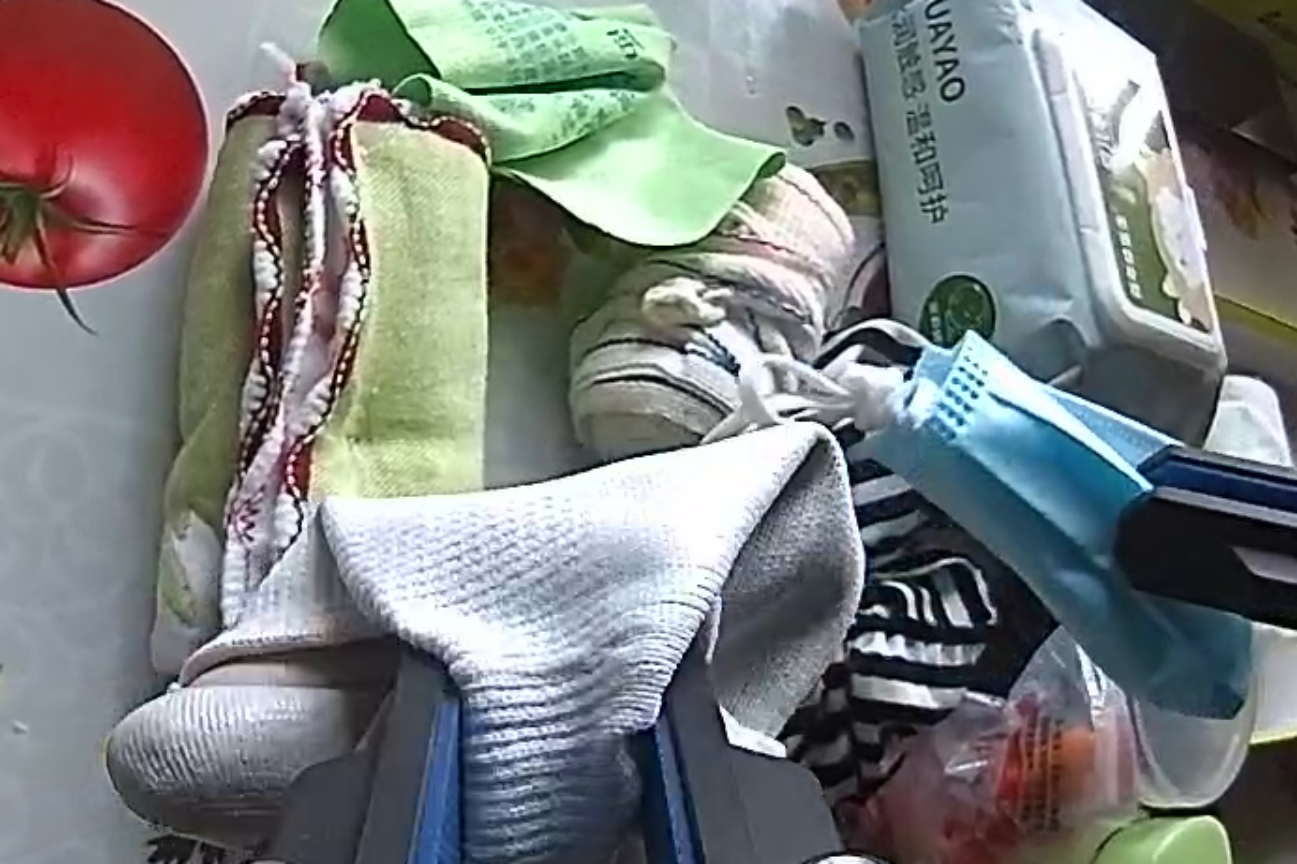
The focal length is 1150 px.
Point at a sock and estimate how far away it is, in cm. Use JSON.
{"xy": [656, 362], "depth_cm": 23.0}
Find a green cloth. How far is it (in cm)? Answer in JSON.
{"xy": [572, 109], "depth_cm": 25.6}
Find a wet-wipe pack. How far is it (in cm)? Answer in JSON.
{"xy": [1041, 227], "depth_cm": 27.3}
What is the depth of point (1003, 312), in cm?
27.6
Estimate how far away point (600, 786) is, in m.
0.109
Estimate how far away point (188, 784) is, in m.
0.124
